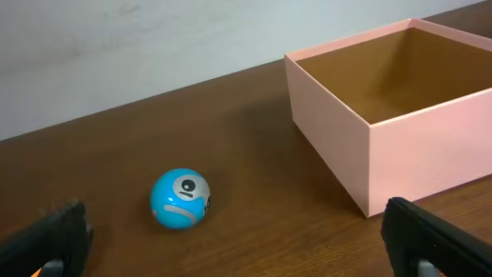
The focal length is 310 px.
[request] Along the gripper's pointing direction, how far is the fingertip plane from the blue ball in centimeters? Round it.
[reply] approx. 15 cm
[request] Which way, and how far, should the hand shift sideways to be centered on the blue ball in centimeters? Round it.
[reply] 5 cm left
